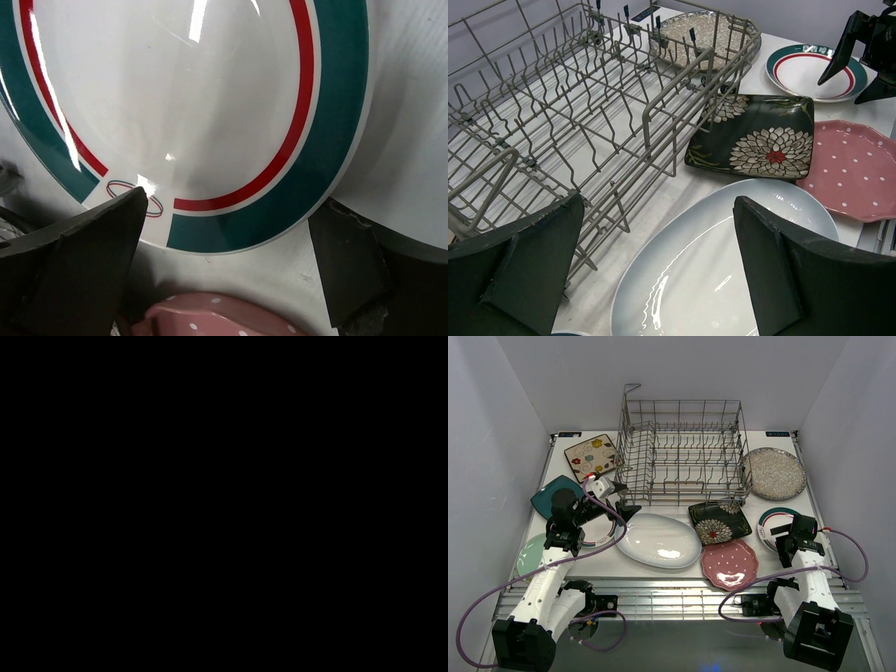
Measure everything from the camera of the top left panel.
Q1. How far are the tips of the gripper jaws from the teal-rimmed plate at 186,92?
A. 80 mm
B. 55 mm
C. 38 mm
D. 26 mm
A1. B.

